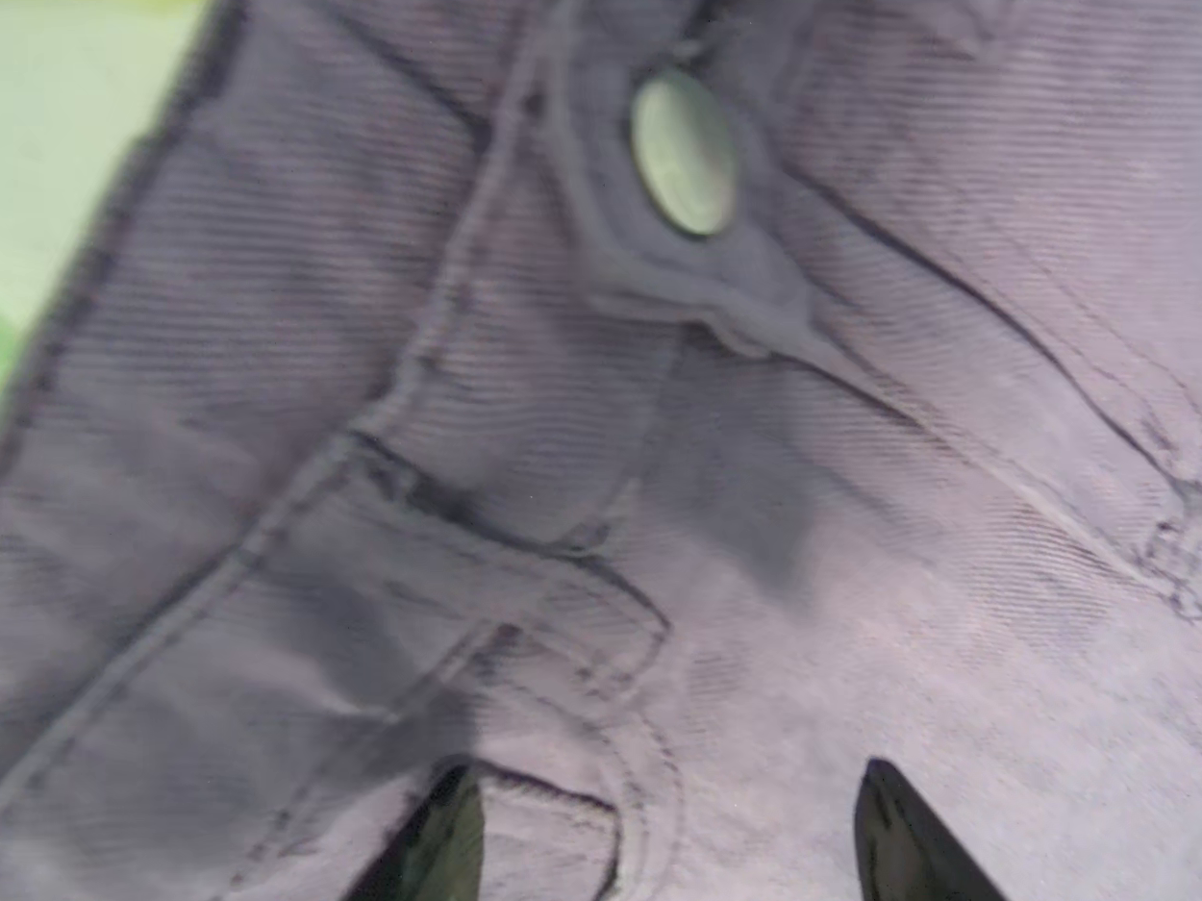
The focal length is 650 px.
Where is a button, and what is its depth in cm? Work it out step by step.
Pixel: (681, 130)
Edge pixels: (637, 168), (731, 139)
Size in pixels = sqrt((731 - 637)^2 + (168 - 139)^2) = 98 px
Physical size: about 1.5 cm
Depth = focal length * physical size / size in pixels = 650 * 1.5 / 98 = 9.9 cm
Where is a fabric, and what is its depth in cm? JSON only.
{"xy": [1039, 474], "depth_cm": 13.7}
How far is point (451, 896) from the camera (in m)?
0.078
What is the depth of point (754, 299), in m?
0.105
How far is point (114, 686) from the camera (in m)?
0.088
